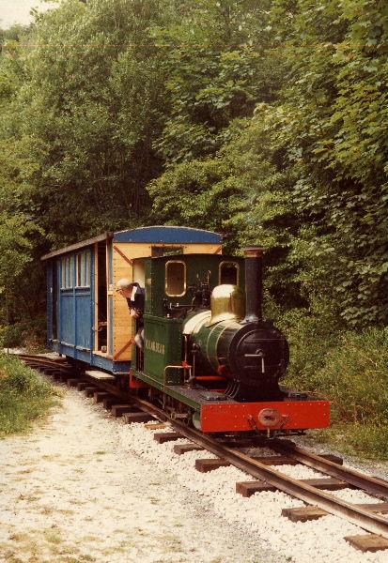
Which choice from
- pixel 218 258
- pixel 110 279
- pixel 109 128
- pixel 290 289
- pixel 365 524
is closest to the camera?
pixel 365 524

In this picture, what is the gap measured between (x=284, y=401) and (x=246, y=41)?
16163mm

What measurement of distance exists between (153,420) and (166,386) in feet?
6.17

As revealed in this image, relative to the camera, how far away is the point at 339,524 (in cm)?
539

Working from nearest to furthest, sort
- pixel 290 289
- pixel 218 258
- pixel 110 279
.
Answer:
pixel 218 258 < pixel 110 279 < pixel 290 289

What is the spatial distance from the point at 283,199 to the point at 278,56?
530cm

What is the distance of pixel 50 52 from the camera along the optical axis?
75.7 ft

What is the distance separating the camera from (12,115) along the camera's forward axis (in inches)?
981

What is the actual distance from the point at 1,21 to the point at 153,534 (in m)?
58.0

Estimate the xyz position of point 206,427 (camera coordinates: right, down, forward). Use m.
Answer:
(0.14, 1.62, 7.27)

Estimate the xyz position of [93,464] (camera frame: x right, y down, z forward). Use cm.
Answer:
(-118, 216, 770)

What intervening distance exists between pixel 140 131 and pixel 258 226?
836 centimetres

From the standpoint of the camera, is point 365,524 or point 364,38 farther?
point 364,38

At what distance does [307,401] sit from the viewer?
7.75m

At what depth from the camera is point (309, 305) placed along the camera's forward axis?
48.8 ft

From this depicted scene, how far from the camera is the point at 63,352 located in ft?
51.8

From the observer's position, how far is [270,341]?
768 centimetres

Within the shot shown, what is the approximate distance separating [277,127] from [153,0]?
375 inches

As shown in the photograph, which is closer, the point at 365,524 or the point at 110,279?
the point at 365,524

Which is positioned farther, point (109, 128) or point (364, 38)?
point (109, 128)

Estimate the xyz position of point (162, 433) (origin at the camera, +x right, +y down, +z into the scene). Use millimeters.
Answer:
(-420, 2068, 8883)

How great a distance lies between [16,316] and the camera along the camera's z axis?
87.6 ft

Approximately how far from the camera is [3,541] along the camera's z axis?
16.7 feet
